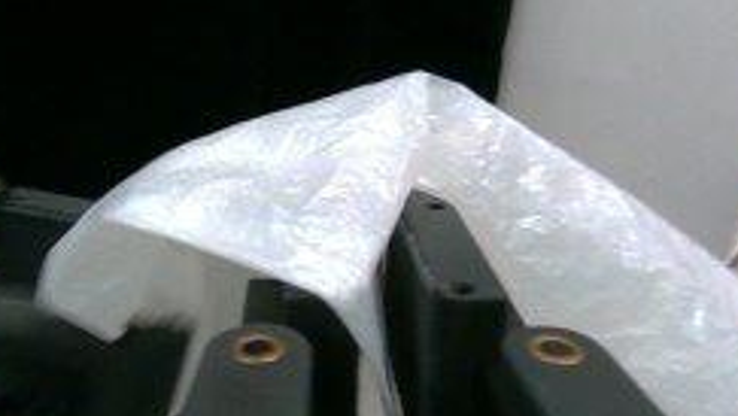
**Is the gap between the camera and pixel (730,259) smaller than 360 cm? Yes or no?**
Yes

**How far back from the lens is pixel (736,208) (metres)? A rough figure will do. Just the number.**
1.75

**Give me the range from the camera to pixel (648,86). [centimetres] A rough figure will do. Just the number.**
178

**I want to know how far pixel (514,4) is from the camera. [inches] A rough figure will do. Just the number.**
75

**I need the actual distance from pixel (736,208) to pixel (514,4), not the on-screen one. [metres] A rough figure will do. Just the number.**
0.79

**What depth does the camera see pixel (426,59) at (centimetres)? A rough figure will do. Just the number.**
173

